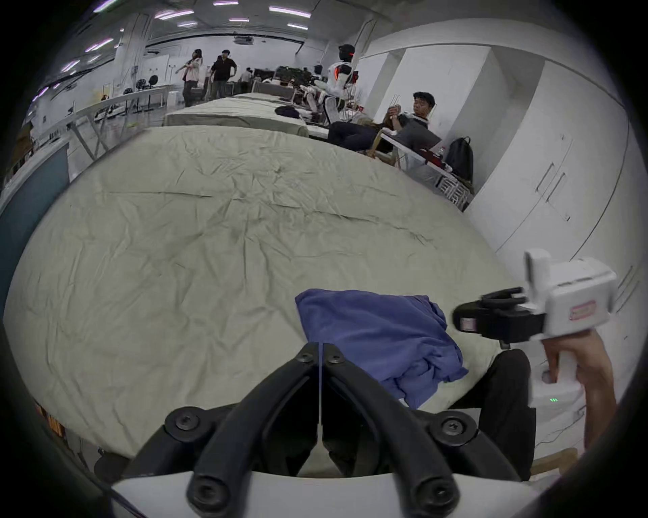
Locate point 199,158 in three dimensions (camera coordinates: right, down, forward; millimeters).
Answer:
(-375, -306, 444)

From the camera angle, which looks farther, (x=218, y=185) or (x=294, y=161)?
(x=294, y=161)

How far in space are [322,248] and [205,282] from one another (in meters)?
0.216

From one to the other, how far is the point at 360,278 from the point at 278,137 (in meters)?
0.798

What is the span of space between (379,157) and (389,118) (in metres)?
0.458

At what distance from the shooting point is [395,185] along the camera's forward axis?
818 mm

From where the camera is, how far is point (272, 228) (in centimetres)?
35.4

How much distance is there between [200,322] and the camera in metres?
0.202

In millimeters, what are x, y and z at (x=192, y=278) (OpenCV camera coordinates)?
(-188, 27, 234)

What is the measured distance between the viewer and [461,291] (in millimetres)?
444

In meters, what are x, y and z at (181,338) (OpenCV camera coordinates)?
(-0.173, 0.096, 0.178)

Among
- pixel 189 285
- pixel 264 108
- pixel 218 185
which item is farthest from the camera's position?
pixel 264 108

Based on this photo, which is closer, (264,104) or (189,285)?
(189,285)

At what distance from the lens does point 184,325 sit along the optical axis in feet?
0.626

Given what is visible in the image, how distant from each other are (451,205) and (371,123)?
1.299m

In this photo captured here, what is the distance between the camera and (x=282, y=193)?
44.4 cm

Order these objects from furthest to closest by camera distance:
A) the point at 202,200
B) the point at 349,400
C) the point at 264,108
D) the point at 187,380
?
1. the point at 264,108
2. the point at 202,200
3. the point at 187,380
4. the point at 349,400

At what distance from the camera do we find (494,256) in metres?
0.811

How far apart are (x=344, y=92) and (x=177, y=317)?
2.568 m

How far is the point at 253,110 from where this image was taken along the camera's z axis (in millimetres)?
1277

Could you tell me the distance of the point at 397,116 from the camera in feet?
4.589

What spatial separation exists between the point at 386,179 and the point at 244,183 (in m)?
0.665

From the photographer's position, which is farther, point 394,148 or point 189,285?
point 394,148
